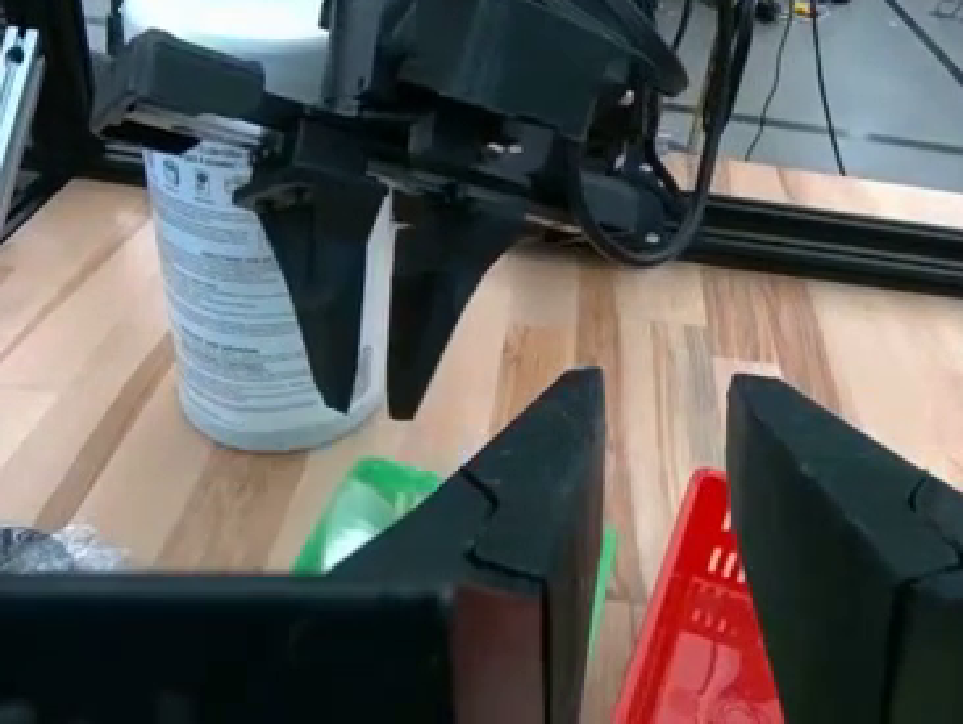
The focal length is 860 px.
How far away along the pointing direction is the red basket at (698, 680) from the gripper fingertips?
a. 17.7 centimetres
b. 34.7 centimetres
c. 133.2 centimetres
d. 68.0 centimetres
a.

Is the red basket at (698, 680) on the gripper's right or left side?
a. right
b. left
a.

